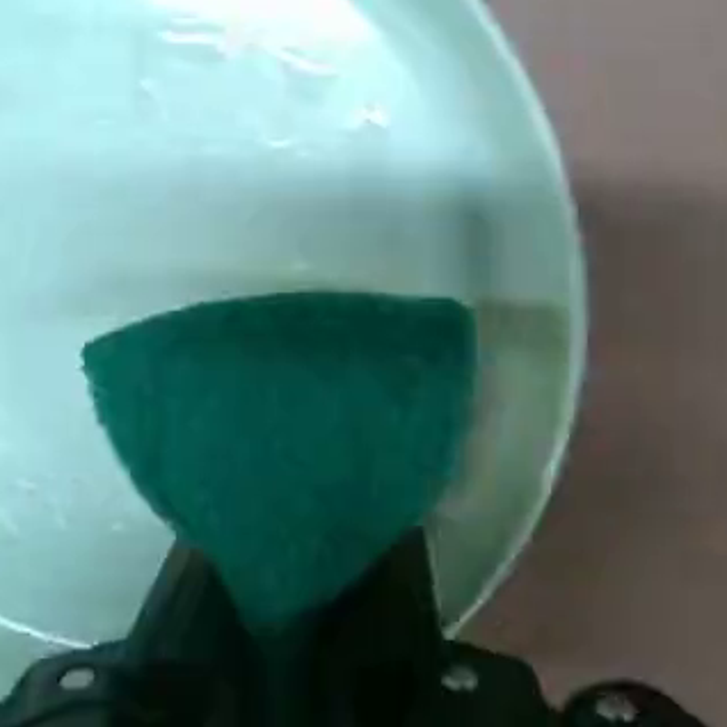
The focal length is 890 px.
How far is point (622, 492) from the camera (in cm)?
17.8
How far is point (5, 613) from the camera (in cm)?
19.1
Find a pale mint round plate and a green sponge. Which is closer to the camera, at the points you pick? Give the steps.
Pale mint round plate: at (46, 62), depth ~ 16.8 cm
Green sponge: at (291, 424), depth ~ 13.1 cm
Compare the depths: 13.1 < 16.8
Answer: green sponge
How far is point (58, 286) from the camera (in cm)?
17.7
